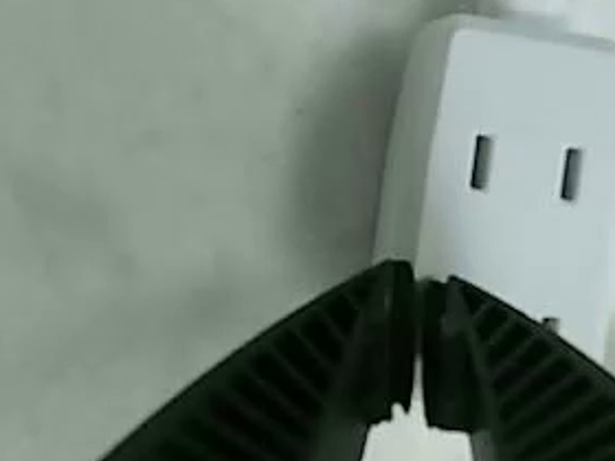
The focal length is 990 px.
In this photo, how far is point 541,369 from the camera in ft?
0.36

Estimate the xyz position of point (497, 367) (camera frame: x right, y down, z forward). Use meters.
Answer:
(0.022, 0.016, 0.113)

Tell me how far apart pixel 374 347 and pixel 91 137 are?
58mm

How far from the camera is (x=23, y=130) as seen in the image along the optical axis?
0.15 metres

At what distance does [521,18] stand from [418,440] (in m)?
0.07

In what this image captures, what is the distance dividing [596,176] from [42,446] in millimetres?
96

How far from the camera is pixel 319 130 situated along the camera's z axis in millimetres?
162

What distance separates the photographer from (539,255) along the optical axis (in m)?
0.15

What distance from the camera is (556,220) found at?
0.15 metres

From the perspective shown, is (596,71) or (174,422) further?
(596,71)

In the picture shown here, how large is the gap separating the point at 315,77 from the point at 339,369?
5.9 cm

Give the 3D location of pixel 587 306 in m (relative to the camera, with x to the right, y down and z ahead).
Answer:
(0.045, 0.012, 0.158)

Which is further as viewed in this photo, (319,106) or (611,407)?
(319,106)

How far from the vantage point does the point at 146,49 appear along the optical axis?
0.15 meters

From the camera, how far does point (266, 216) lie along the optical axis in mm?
163

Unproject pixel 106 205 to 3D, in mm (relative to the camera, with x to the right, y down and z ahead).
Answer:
(-30, -4, 159)

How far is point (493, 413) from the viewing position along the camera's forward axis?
107mm

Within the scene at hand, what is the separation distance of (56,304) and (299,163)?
0.04 metres

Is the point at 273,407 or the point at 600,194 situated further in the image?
the point at 600,194

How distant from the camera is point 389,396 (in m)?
0.13
